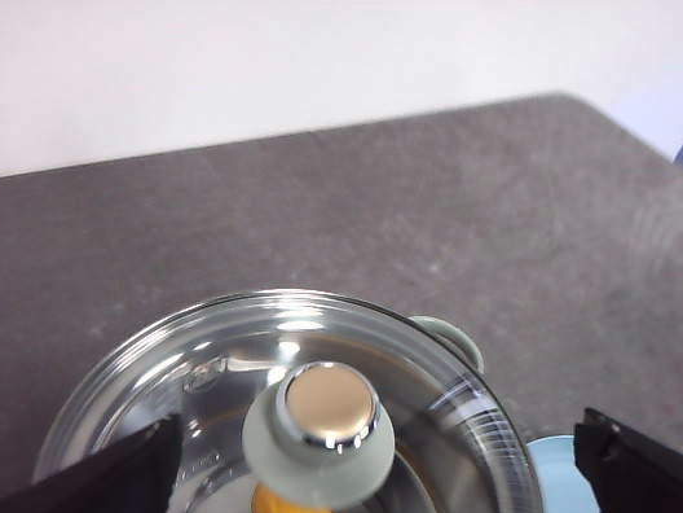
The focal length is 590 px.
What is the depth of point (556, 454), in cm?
48.4
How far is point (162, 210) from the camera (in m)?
0.60
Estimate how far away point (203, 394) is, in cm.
35.2
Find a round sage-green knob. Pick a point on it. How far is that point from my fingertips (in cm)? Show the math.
Where the fingertips would meet: pixel (381, 430), depth ≈ 13.3 cm
Round sage-green knob: pixel (320, 433), depth ≈ 24.7 cm
Ahead = object depth - fingertip depth = 24.7 - 13.3 = 11.4 cm
Right of the fingertips ≈ -2.6 cm
Down from the fingertips ≈ 2.4 cm
Total distance = √(ahead² + right² + down²) = √(11.4² + (-2.6)² + 2.4²) = 11.9 cm
